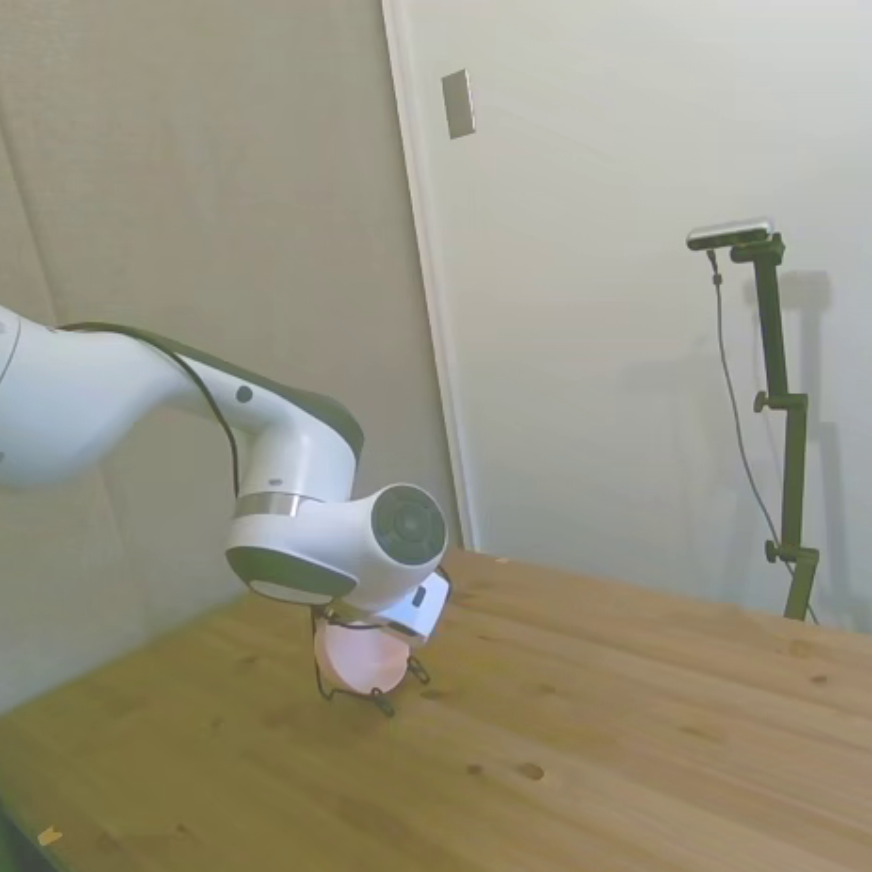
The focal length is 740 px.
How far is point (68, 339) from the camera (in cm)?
47.7
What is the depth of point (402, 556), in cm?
59.2
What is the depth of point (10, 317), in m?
0.448
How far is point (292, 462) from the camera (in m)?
0.621
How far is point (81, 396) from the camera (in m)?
0.465
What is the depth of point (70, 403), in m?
0.457
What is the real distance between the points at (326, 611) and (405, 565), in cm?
28.6
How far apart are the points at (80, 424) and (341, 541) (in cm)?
20.9
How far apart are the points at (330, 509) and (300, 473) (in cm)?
4.4
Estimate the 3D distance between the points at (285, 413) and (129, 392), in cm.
14.7
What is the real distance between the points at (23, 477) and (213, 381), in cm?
15.7
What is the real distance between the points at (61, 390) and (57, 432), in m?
0.025
